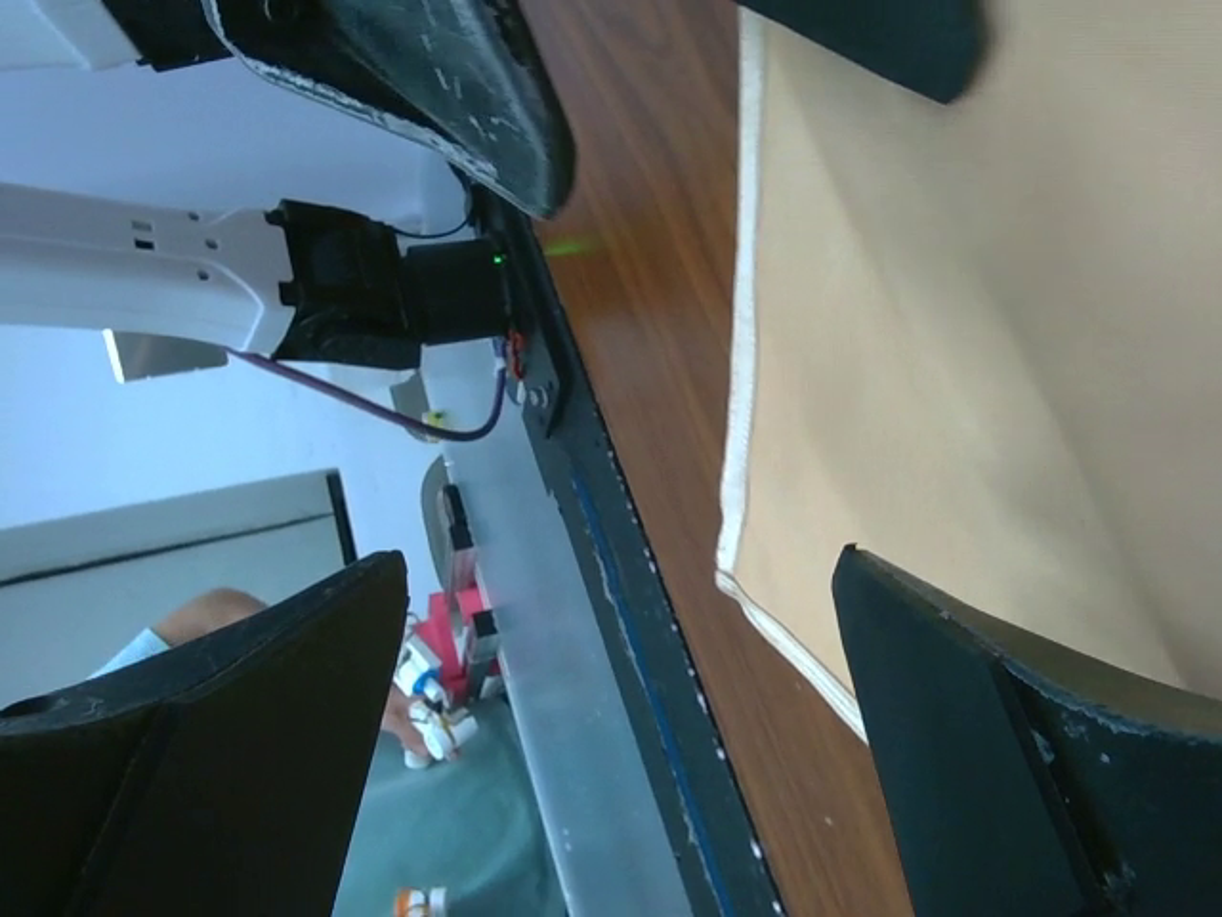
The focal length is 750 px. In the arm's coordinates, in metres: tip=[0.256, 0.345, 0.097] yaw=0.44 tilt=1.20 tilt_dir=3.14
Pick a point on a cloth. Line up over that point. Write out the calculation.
Cloth: at (978, 383)
Where the gripper would land: (943, 484)
Error right in the image ≈ 0.004 m
Error up in the image ≈ 0.027 m
Image right, in the arm's axes = (cos(yaw), sin(yaw)) = (cos(0.44), sin(0.44)) = (0.905, 0.426)
Image up, in the arm's axes = (-sin(yaw), cos(yaw)) = (-0.426, 0.905)
Move = error right × image right + error up × image up = 0.004 × (0.905, 0.426) + 0.027 × (-0.426, 0.905) = (-0.008, 0.026) m
New position = tip + move = (0.256, 0.345) + (-0.008, 0.026) = (0.248, 0.371) m
Length of the move = √((-0.008)² + 0.026²) = 0.027 m
Lined up before moving (within 0.02 m)? 0.027 ≥ 0.02, so no
